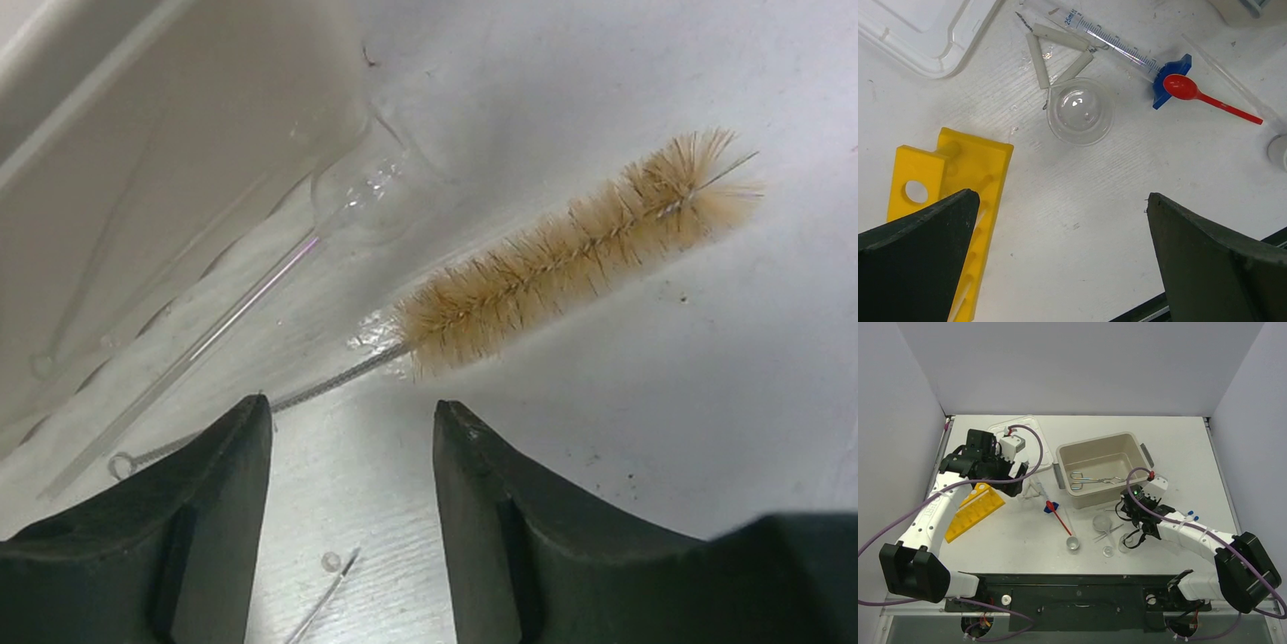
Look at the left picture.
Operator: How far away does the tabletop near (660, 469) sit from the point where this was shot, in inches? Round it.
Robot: 7in.
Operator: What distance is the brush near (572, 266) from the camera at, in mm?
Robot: 190mm.
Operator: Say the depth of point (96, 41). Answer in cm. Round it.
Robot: 6cm.
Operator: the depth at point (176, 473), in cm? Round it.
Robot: 9cm.
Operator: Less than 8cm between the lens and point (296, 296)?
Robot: No.
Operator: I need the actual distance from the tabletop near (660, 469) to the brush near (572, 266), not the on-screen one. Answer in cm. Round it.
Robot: 6cm.
